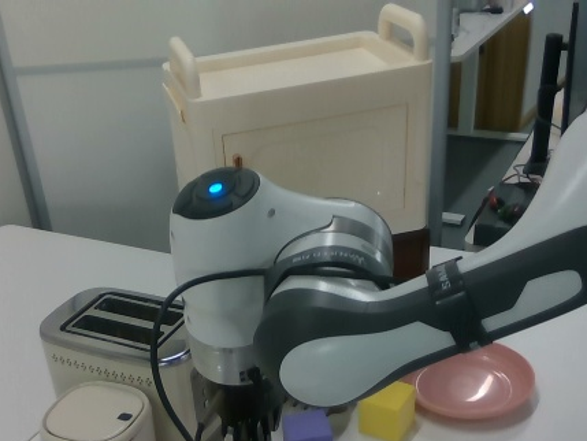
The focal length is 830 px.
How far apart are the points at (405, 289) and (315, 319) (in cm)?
6.4
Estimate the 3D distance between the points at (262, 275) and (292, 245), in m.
0.036
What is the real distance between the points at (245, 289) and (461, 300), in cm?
17.9
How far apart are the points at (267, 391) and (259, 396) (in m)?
0.009
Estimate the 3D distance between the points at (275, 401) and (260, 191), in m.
0.225
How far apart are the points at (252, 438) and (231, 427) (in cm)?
4.0
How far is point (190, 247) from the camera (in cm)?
63.5
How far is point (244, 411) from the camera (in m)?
0.764
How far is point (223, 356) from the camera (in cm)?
70.6
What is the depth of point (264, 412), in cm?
77.1
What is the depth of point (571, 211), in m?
0.531
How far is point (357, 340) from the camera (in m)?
0.567
